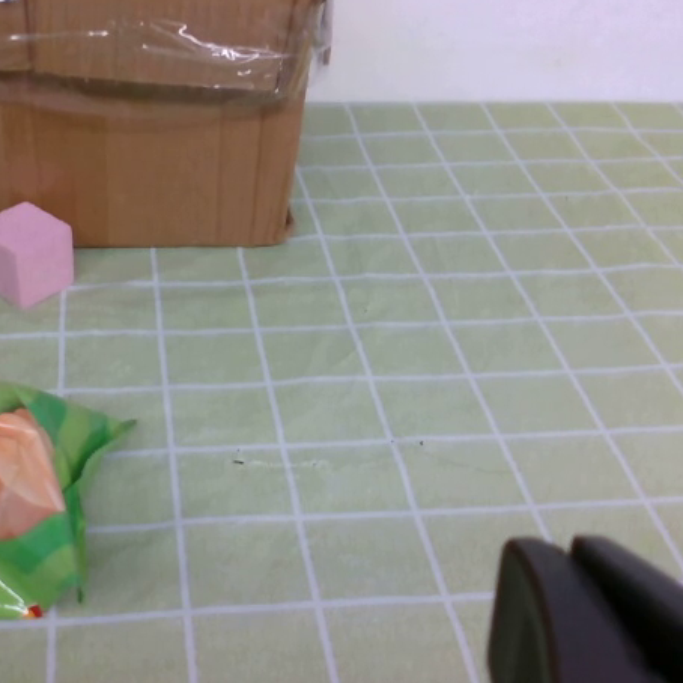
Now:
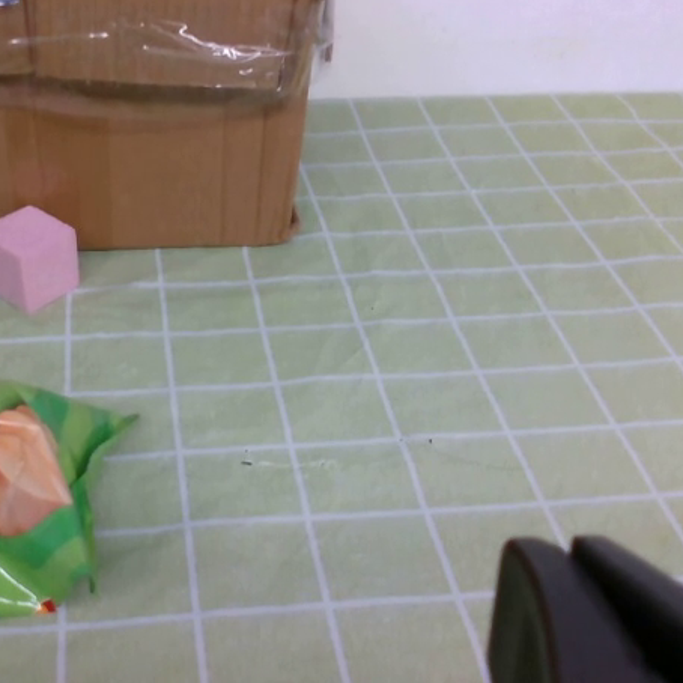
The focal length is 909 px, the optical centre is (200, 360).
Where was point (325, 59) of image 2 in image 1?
[323, 62]
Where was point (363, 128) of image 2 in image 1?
[359, 132]
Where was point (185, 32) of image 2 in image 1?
[185, 32]
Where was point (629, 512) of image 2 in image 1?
[617, 517]
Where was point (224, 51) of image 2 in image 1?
[223, 52]
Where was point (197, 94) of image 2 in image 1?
[196, 93]
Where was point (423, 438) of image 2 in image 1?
[414, 440]
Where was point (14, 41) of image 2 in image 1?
[13, 37]
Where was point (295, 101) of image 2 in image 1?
[292, 103]
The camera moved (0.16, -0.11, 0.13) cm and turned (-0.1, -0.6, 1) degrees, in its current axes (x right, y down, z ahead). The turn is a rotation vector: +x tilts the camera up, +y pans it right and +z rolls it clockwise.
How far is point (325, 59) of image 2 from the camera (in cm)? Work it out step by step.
In image 1: (323, 62)
Lens distortion: small
Without the rotation = (323, 62) rotated by (0.1, 0.6, -1) degrees = (328, 58)
Disparity in x = 328 − 325 = 3 px, too small to triangulate
Depth ≈ 46.9 cm
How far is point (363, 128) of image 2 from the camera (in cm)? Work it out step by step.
In image 1: (359, 132)
Lens distortion: small
Without the rotation = (359, 132) rotated by (0.1, 0.6, -1) degrees = (365, 127)
Disparity in x = 365 − 363 = 2 px, too small to triangulate
Depth ≈ 62.3 cm
